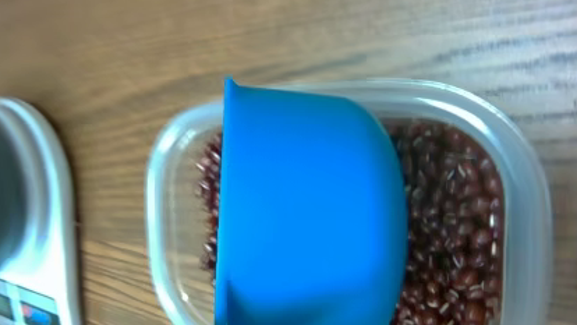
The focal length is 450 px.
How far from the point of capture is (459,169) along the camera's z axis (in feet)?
0.58

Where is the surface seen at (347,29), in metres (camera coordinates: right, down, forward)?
(0.029, -0.067, 0.240)

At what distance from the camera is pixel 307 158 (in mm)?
116

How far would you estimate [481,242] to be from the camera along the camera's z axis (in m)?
0.18

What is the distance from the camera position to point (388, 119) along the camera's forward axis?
0.18 m

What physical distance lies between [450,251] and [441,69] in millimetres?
86

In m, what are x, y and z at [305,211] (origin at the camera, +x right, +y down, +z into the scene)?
(0.004, 0.012, 0.111)

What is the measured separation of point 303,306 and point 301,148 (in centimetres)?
3.9

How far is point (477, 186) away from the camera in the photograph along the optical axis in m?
0.17

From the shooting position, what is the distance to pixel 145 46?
1.001 feet

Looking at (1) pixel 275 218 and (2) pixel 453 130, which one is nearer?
(1) pixel 275 218

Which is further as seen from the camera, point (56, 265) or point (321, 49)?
point (56, 265)

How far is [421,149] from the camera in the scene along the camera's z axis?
18.4 centimetres

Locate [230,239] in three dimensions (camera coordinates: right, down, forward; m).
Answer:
(-0.013, 0.018, 0.102)

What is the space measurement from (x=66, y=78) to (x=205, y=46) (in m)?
0.14

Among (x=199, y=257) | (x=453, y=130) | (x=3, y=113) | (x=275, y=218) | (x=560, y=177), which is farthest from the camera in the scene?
(x=3, y=113)

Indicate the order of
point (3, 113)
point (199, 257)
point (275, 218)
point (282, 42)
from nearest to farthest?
point (275, 218)
point (199, 257)
point (282, 42)
point (3, 113)

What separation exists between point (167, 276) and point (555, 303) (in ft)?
0.57

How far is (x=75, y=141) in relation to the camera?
347mm

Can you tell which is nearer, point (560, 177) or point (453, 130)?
point (453, 130)

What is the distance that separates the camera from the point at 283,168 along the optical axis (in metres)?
0.11

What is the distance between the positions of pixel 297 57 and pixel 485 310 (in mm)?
153

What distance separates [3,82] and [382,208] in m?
0.40
